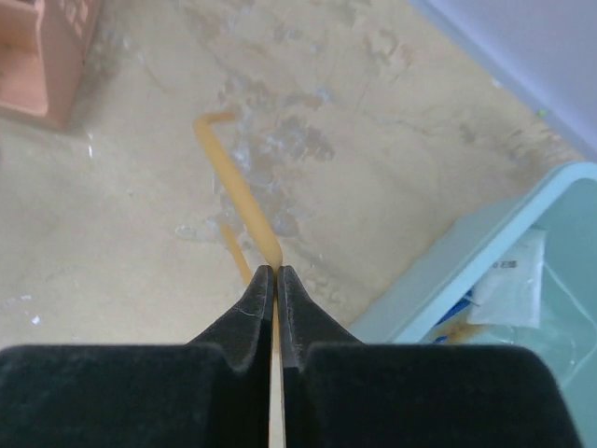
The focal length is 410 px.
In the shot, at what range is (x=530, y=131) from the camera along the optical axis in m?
0.452

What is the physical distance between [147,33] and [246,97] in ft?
0.360

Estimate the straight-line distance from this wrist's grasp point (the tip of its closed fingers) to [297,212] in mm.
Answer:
246

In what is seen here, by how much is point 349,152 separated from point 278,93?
90mm

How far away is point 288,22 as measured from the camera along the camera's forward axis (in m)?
0.404

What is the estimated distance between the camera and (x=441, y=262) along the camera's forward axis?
352mm

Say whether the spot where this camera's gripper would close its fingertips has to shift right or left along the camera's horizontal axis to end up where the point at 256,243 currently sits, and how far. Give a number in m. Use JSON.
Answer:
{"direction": "left", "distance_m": 0.032}

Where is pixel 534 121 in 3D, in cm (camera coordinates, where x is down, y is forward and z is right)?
(-11.2, 45.4, 25.8)

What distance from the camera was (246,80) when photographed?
39.2 centimetres

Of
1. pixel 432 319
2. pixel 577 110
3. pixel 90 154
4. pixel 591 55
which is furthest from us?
pixel 577 110

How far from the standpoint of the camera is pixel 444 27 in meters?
0.439

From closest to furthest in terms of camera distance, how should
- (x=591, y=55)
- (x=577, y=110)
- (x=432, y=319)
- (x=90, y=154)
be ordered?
(x=432, y=319) < (x=90, y=154) < (x=591, y=55) < (x=577, y=110)

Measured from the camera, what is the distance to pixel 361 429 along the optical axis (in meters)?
0.030

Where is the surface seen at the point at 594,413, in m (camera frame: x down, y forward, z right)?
(0.161, 0.349, 0.251)

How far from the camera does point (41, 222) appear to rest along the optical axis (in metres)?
0.347

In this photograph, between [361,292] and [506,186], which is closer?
[361,292]

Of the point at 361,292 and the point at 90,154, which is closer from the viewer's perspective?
the point at 90,154

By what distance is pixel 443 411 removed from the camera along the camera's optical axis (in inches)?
1.24

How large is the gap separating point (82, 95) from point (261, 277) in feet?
1.076

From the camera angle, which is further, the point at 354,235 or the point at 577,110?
the point at 577,110

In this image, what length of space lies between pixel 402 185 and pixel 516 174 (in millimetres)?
132

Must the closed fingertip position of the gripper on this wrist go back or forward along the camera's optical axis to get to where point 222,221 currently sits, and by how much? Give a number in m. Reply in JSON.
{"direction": "forward", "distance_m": 0.230}

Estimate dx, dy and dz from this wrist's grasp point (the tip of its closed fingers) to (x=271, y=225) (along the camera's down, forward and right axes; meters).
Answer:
(-0.016, 0.239, -0.017)

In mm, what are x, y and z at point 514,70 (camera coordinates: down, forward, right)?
(-166, 449, 233)

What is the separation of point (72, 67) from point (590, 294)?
0.505 meters

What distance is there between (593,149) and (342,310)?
1.121 feet

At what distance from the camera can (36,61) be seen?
1.155 ft
